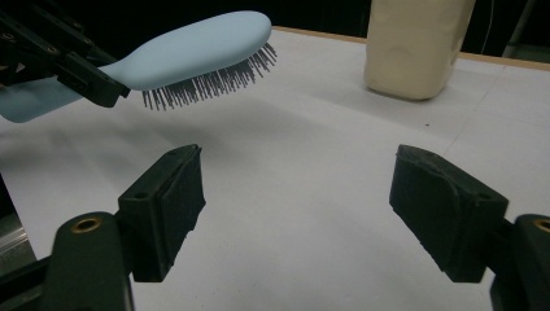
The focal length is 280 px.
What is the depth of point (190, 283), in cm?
15.3
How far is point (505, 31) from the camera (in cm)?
123.1
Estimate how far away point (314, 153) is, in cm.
23.7
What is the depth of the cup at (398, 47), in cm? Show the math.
True size ~ 8.9 cm
Edge pixels: (366, 45), (459, 51)
Apparent size = sqrt((459 - 366)**2 + (51 - 45)**2) = 93 px
Depth = focal length * true size / apparent size = 280 * 8.9 / 93 = 26.8 cm
